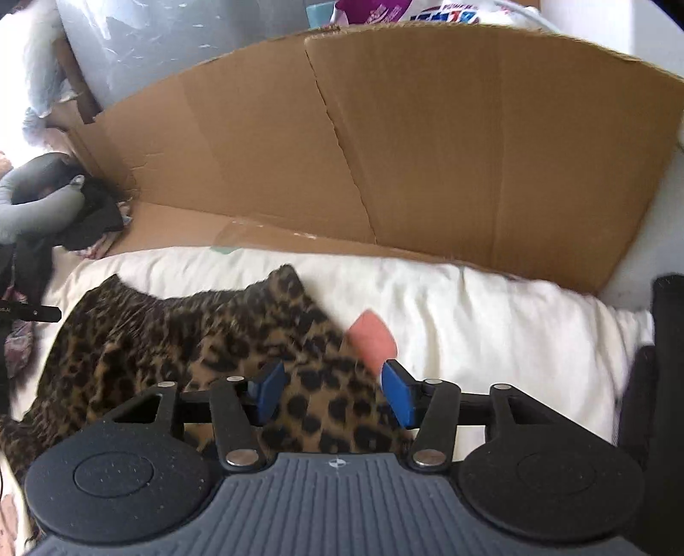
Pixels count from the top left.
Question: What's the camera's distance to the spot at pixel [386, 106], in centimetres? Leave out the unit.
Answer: 16.7

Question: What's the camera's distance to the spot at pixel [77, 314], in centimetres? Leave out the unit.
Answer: 29.7

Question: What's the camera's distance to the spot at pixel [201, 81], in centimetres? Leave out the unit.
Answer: 23.6

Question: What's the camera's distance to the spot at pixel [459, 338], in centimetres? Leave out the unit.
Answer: 22.0

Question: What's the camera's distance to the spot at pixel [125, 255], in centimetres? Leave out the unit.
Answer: 39.9

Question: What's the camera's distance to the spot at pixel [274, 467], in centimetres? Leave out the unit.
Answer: 5.3

